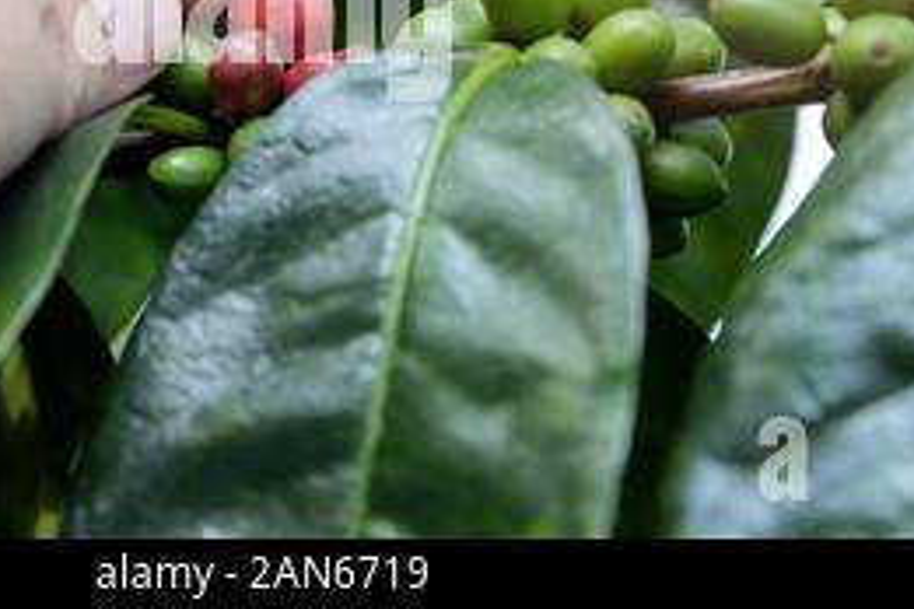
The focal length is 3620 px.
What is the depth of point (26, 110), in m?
0.43
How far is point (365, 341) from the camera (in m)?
0.40
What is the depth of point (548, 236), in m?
0.40
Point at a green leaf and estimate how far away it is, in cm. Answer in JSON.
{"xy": [390, 323], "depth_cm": 40.3}
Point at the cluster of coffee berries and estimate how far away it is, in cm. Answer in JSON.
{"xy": [604, 50], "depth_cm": 44.1}
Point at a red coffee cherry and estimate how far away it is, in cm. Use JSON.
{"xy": [285, 5], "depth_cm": 46.6}
